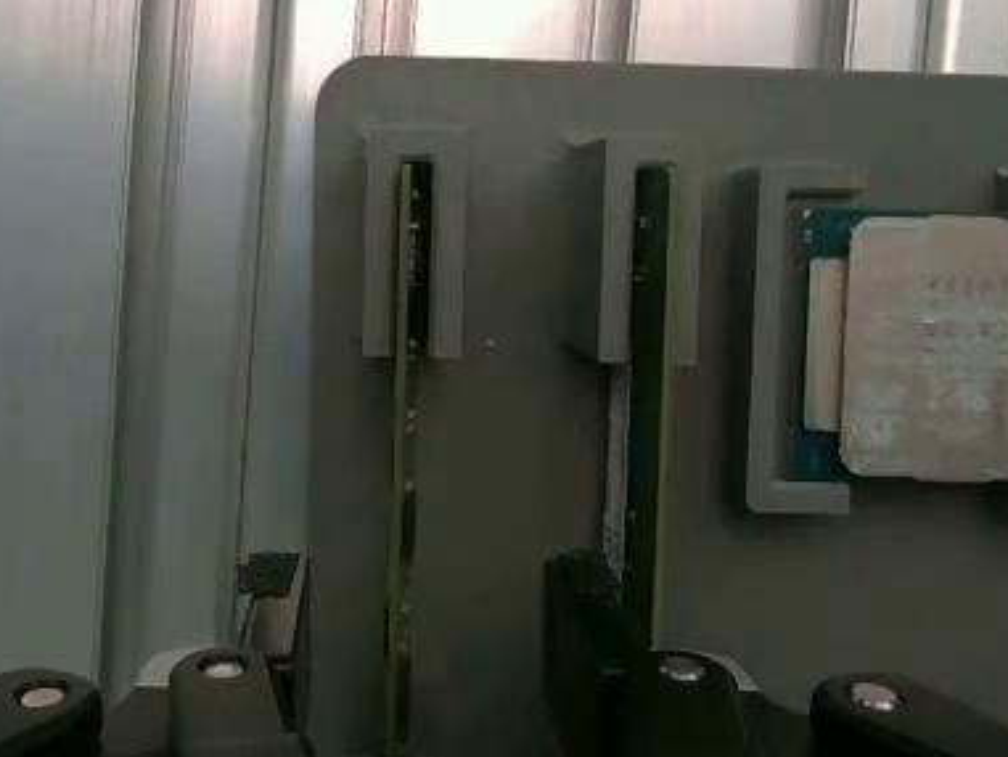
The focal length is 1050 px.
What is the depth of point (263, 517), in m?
0.191
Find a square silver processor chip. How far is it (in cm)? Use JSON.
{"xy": [964, 308], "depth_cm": 16.8}
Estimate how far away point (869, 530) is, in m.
0.181
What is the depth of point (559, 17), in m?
0.189
